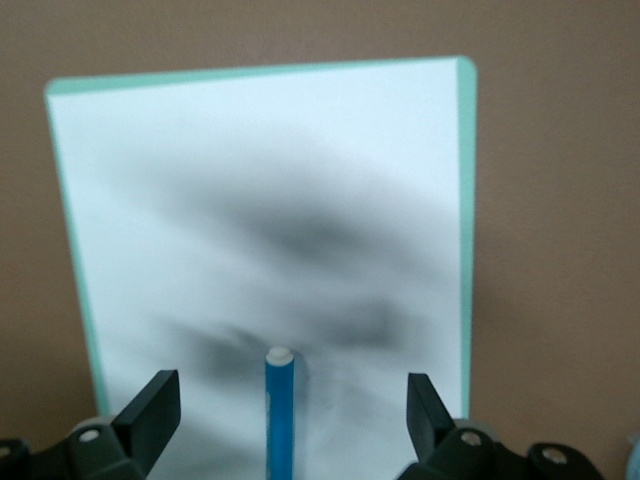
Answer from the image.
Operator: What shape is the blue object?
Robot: It is long, thin and roughly cylindrical.
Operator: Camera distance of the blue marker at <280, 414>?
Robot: 21.7cm.
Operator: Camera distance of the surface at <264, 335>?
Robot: 22.1cm.
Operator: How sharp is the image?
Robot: Soft and slightly blurry.
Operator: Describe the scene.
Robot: A white sheet with a green border along its edges lies on a plain brown surface, with soft shadows across it. A blue stick-like object with a white end is at the bottom centre, between two black gripper fingers.
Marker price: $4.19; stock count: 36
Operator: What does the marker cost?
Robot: The marker costs $4.19.
